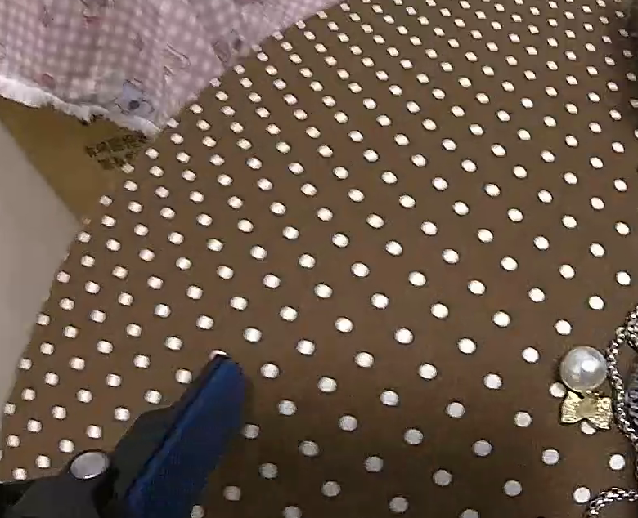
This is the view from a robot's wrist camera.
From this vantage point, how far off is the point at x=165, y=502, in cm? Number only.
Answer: 8.1
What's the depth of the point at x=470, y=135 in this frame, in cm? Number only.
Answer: 16.0
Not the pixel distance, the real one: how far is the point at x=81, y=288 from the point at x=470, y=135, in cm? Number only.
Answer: 14.6
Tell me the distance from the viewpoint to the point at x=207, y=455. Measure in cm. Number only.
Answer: 10.0
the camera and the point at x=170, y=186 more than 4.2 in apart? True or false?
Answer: True
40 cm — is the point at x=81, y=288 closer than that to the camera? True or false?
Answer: True
